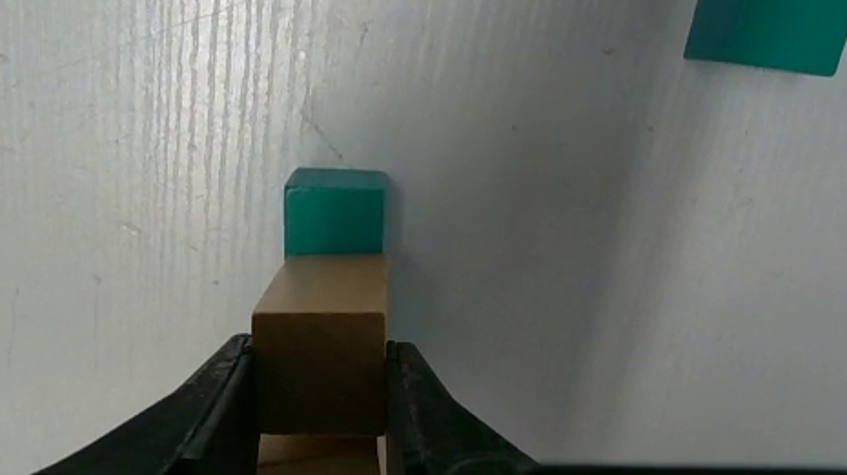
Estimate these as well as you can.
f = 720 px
farther object (the tan block at x=317, y=323 | the teal-green block at x=775, y=6) ... the teal-green block
the tan block at x=317, y=323 width ... 2.3 cm
